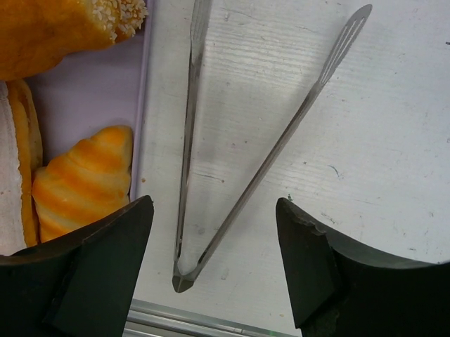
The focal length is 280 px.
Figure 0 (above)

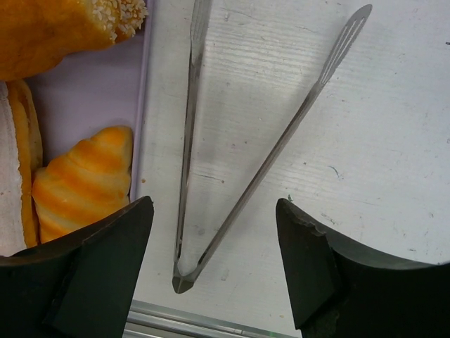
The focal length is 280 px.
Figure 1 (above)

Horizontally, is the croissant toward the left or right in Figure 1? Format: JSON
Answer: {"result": "left"}
